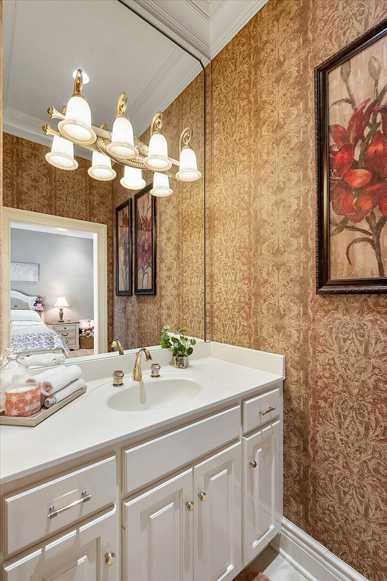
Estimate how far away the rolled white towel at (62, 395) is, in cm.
100.9
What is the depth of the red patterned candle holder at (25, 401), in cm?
86.7
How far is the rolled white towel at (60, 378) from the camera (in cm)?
102.4
